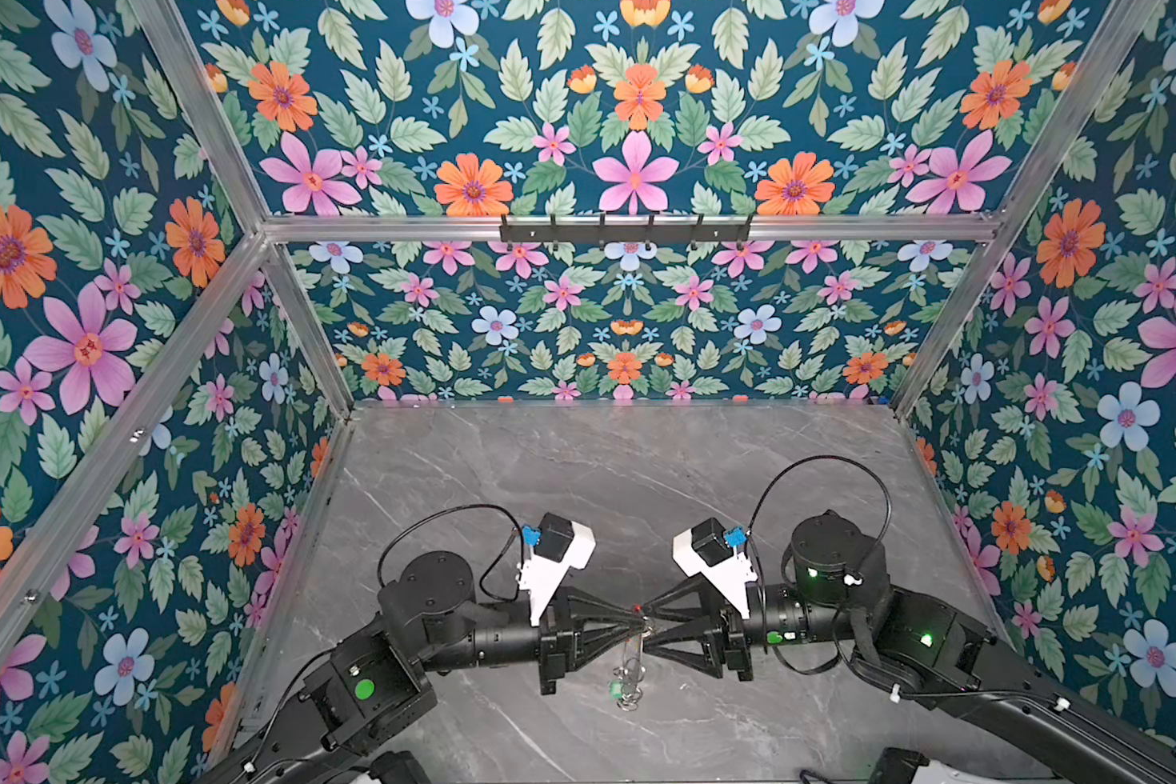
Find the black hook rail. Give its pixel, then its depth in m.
(600, 230), 0.941 m
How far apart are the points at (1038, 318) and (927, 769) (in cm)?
69.1
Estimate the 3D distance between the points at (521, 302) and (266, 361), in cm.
45.3
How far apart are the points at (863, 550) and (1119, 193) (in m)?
0.692
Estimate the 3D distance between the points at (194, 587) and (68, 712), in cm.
21.9
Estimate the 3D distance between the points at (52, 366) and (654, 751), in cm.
84.8
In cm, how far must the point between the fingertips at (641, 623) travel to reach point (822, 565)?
17.6
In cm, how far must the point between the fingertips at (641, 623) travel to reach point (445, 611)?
19.5
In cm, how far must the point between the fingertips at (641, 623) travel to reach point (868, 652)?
19.6
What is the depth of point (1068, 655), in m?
0.855
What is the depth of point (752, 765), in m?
0.806
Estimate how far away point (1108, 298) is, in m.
0.777
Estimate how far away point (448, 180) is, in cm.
90.7
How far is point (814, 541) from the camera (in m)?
0.495
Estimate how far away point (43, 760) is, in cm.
60.7
